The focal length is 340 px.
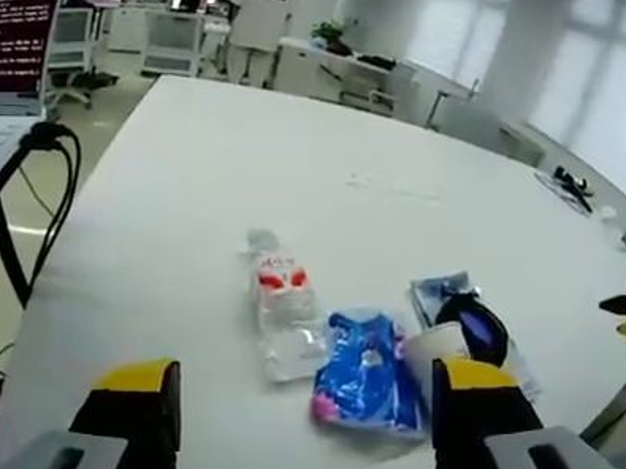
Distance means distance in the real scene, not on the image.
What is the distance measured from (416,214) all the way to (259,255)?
1.254 ft

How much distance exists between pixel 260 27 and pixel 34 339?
2849 millimetres

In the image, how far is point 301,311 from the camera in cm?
34.3

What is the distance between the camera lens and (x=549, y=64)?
216.9cm

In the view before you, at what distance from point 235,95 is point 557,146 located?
8.607ft

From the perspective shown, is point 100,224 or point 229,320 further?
point 100,224

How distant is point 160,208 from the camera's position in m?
0.42

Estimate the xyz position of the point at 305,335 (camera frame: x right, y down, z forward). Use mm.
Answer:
(-8, 102, 328)

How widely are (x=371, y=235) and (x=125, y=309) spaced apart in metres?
0.36

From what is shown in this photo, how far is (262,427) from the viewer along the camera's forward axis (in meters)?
0.24

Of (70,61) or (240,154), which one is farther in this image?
(70,61)

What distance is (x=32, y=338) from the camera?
8.41 inches

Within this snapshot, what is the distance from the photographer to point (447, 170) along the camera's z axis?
906 mm

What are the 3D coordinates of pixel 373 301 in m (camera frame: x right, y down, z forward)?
(0.073, 0.082, 0.396)

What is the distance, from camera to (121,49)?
379.5cm

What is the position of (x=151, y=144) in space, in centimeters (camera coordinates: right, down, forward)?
(-29.4, -16.0, 54.3)

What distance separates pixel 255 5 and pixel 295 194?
99.75 inches

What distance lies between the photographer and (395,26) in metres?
4.35

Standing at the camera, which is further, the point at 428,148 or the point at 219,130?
the point at 428,148

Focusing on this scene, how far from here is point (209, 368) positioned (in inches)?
10.51

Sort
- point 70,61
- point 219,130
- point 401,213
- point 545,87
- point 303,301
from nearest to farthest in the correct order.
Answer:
1. point 303,301
2. point 401,213
3. point 219,130
4. point 70,61
5. point 545,87

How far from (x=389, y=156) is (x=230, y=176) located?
0.46m

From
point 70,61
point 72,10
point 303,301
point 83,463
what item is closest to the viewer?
point 83,463
